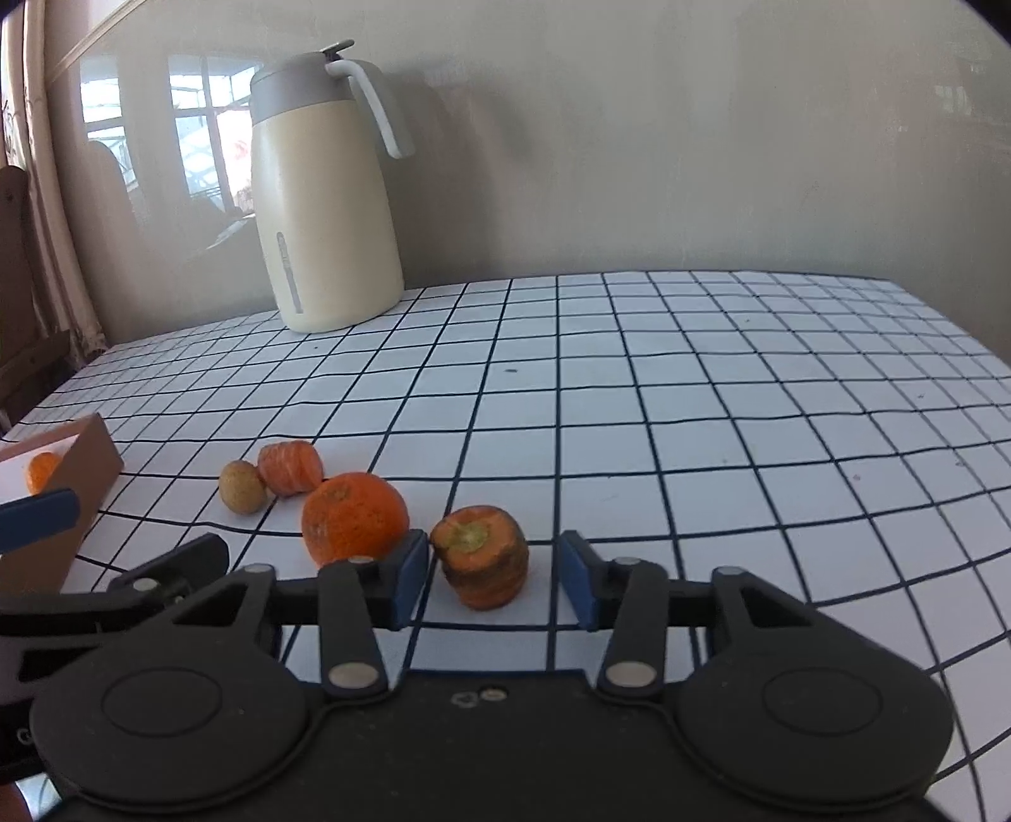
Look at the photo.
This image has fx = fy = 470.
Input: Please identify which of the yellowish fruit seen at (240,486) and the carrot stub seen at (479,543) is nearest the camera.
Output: carrot stub
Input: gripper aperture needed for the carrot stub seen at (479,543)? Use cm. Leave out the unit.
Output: 2.7
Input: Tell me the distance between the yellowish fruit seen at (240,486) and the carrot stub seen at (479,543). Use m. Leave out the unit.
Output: 0.139
